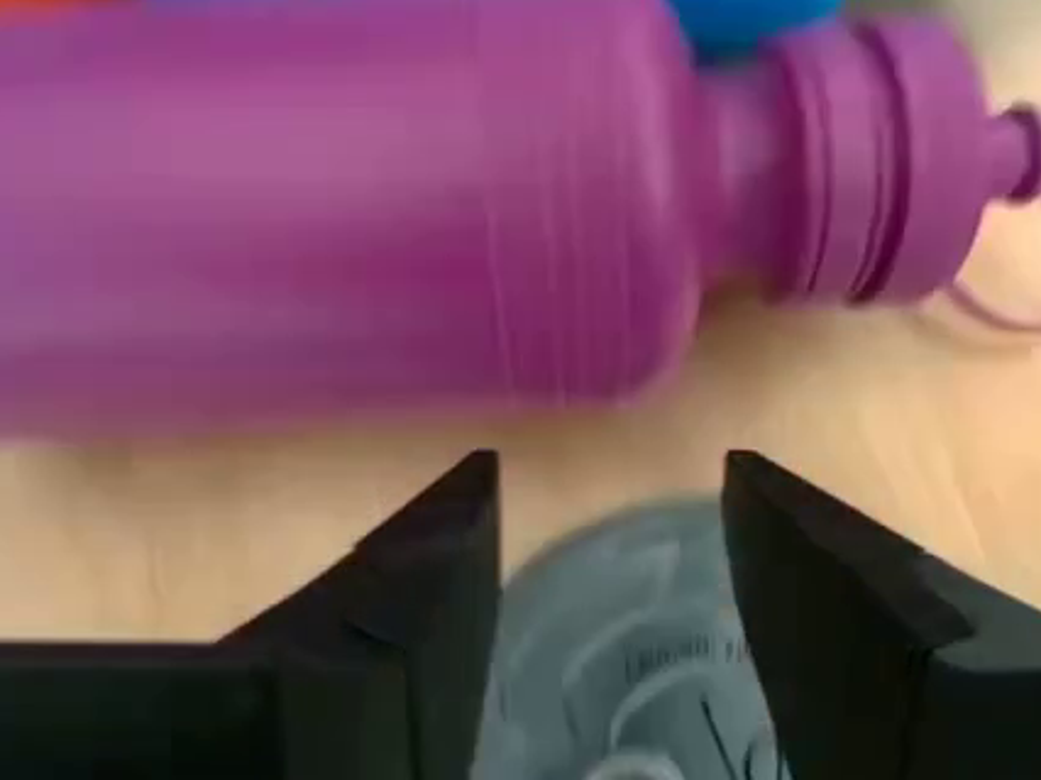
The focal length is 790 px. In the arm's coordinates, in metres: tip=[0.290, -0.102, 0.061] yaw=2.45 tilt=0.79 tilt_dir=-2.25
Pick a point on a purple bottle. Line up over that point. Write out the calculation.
Purple bottle: pixel (145, 213)
Going straight down, the gripper lands at: (587, 546)
Offset right in the picture: about -0.064 m
Offset up in the picture: about 0.034 m
Picture right, in the arm's axes = (cos(yaw), sin(yaw)) = (cos(2.45), sin(2.45)) = (-0.770, 0.638)
Picture up, in the arm's axes = (-sin(yaw), cos(yaw)) = (-0.638, -0.770)
Move = offset right * picture right + offset up * picture up = -0.064 * (-0.770, 0.638) + 0.034 * (-0.638, -0.770) = (0.028, -0.067) m
New position = tip + move = (0.290, -0.102) + (0.028, -0.067) = (0.318, -0.169) m
Length of the move = sqrt(0.028^2 + (-0.067)^2) = 0.073 m
Lined up before the move (within 0.02 m)? 0.073 >= 0.02, so no
